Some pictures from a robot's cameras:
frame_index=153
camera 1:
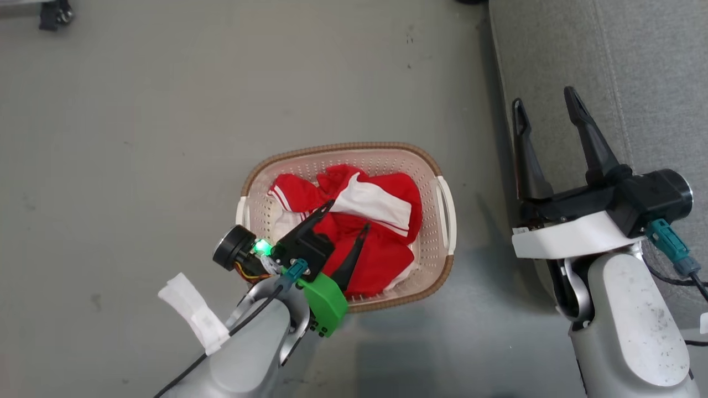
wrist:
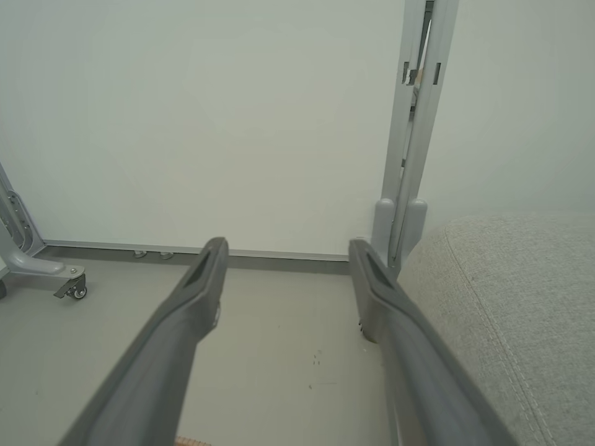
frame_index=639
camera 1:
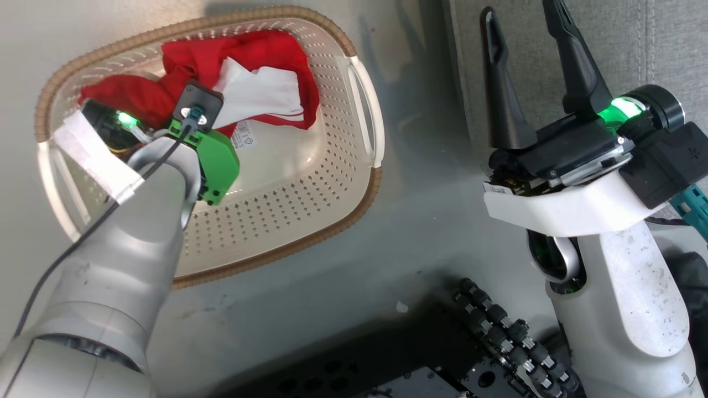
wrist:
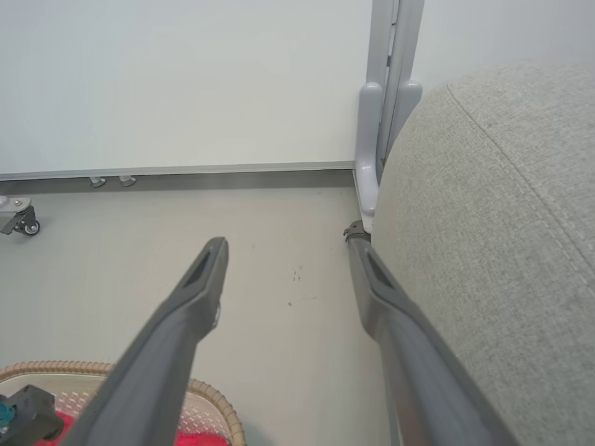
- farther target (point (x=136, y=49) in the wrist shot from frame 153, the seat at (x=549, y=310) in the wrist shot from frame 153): point (x=136, y=49) in the wrist shot from frame 153
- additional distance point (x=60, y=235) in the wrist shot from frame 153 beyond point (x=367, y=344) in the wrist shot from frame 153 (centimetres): 19.0
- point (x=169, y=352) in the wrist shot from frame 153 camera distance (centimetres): 6.8
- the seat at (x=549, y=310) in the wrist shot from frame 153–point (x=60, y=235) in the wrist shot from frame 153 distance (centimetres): 104.6
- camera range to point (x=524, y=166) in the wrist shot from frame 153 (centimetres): 61.2
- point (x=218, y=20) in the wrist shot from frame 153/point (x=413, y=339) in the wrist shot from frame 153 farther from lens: point (x=218, y=20) in the wrist shot from frame 153
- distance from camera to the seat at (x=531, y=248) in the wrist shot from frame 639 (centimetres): 15.3
